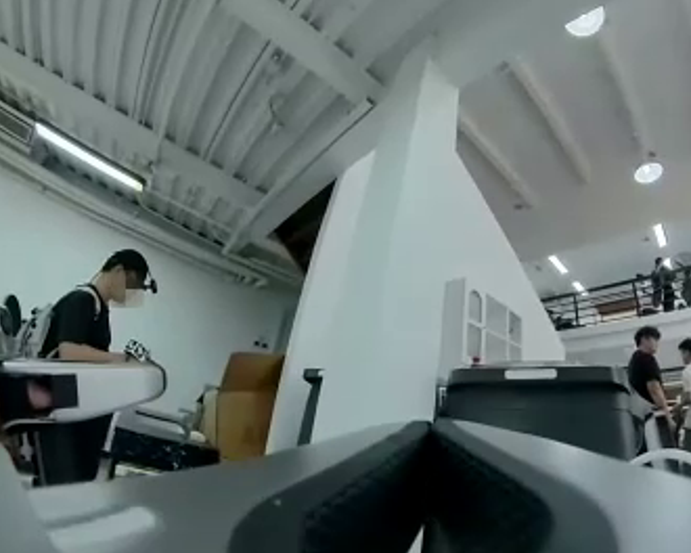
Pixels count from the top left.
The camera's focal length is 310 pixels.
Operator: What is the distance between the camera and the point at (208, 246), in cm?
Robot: 395.9 cm
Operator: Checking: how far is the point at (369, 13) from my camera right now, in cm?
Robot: 133.1 cm
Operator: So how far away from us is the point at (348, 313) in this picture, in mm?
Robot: 889 mm
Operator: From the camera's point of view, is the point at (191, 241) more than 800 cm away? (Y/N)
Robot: N
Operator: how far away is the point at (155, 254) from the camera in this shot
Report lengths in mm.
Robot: 3797 mm
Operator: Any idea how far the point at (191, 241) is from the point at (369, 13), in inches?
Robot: 130.9 in
